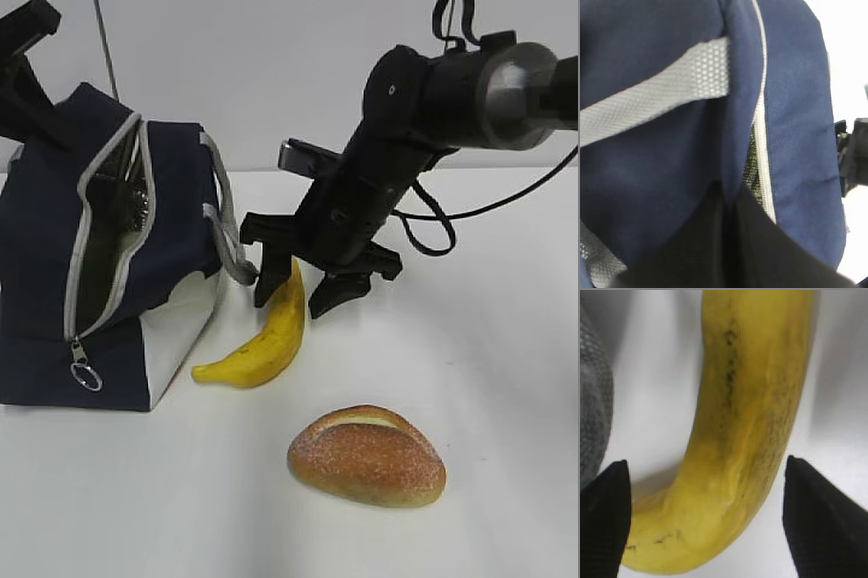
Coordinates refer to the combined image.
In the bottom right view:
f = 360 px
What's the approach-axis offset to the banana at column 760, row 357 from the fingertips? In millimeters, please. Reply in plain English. Along where the gripper points, the separation between its tips and the banana at column 760, row 357 is 11 millimeters.
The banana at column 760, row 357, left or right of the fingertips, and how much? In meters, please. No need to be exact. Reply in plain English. The left/right displacement of the banana at column 760, row 357 relative to the tool tip is 0.02 meters to the right.
